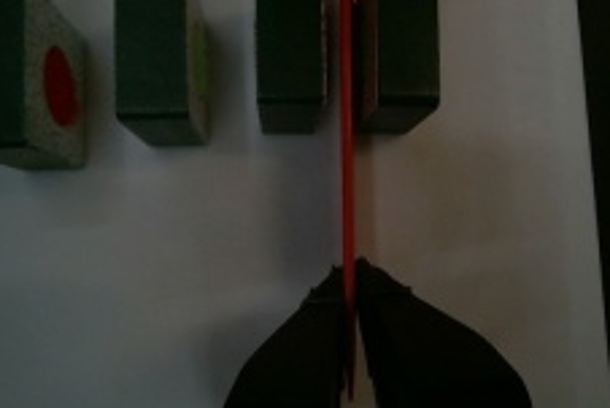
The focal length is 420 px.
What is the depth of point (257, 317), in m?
0.148
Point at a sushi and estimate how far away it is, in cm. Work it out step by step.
Location: (287, 39)
Endpoints: (257, 39), (325, 39)
Size in pixels = 325 - 257 = 68 px
Real size ≈ 1.8 cm
Distance = focal length × real size / size in pixels = 420 × 1.8 / 68 = 11.1 cm
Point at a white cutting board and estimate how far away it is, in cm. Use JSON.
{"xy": [157, 309], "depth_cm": 14.5}
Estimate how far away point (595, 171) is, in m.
0.160
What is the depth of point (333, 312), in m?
0.107
